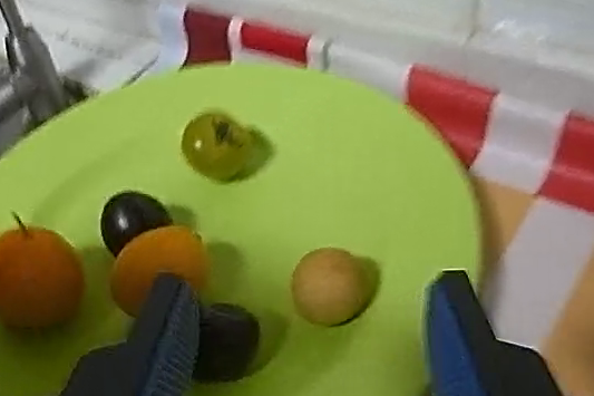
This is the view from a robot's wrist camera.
If the pale yellow fruit at (334, 287) were mistakenly moved to exactly where the green fruit at (220, 144) is, would it shift to the right or left?
left
If the pale yellow fruit at (334, 287) were pushed toward the right edge of the photo, would it get horizontally farther from the green fruit at (220, 144)?
yes
In a top-to-bottom list of what's in the photo, would the pale yellow fruit at (334, 287) be placed after the green fruit at (220, 144)?
yes
